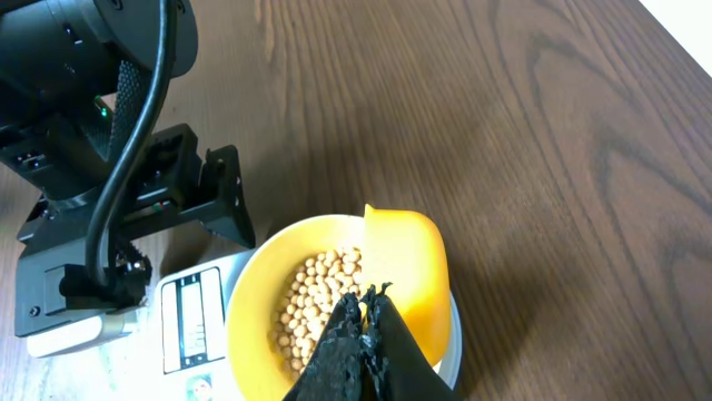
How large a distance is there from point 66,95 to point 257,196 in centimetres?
17.7

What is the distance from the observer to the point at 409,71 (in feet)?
1.134

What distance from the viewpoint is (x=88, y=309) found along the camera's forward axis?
162 mm

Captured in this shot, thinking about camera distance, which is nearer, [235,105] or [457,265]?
[457,265]

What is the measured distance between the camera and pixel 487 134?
0.309m

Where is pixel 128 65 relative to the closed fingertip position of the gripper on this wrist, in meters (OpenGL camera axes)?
(-0.086, 0.086, -0.042)

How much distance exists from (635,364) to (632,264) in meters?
0.067

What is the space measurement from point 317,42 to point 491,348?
0.324 metres

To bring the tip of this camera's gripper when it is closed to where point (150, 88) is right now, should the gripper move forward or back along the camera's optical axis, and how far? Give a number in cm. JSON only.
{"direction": "forward", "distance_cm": 3.1}

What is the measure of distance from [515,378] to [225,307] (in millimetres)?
210

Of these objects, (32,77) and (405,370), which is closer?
(405,370)

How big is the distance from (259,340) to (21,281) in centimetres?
12.3

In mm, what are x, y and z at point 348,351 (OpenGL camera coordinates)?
(-1, -29, -67)

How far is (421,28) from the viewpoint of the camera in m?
0.363

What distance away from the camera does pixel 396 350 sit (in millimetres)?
67

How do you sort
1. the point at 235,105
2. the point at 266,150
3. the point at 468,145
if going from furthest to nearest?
the point at 235,105 > the point at 266,150 > the point at 468,145

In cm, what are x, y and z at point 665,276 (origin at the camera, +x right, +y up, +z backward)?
(21.7, -5.4, -24.8)

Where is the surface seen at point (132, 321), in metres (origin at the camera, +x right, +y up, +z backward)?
(-0.118, -0.066, -0.192)

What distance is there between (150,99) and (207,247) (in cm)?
20.6

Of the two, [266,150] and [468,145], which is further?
[266,150]

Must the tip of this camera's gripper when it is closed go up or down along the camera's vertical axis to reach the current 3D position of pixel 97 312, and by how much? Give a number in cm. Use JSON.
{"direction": "down", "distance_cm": 1.9}

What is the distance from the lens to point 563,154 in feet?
0.956

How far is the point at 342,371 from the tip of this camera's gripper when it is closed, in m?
0.034

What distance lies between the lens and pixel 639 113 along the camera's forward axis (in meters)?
0.294

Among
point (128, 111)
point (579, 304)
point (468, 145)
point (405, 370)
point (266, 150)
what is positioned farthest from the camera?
point (266, 150)

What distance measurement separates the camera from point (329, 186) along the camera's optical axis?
1.030ft

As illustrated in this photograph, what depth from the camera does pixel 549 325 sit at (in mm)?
248
